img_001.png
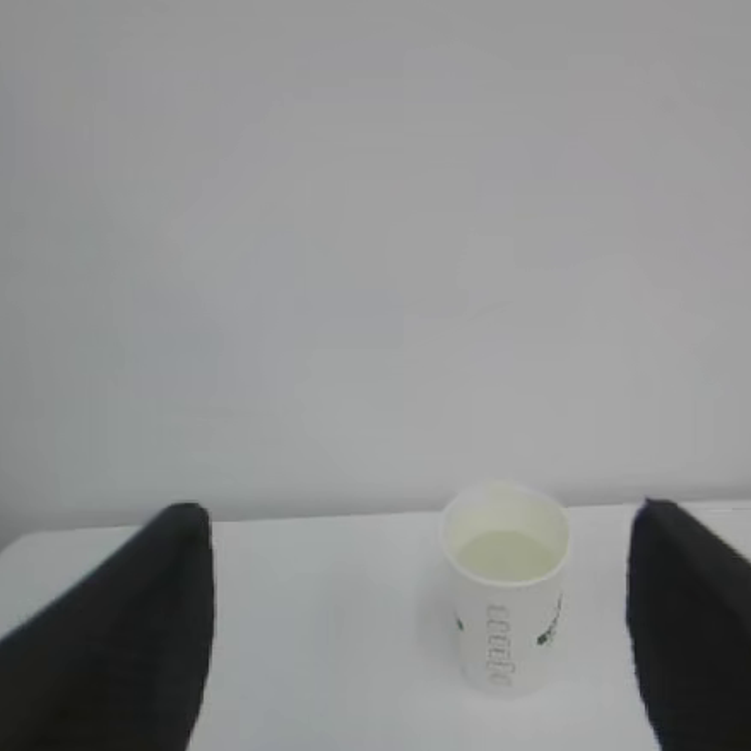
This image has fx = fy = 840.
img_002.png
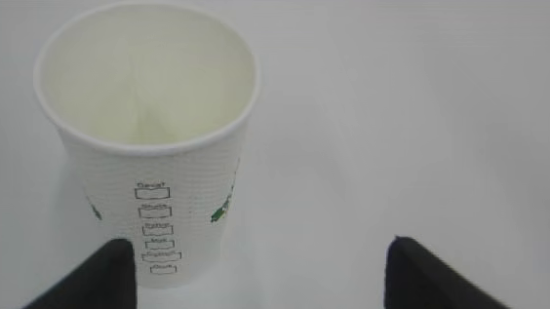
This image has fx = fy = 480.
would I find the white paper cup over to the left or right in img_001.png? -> right
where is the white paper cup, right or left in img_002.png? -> left
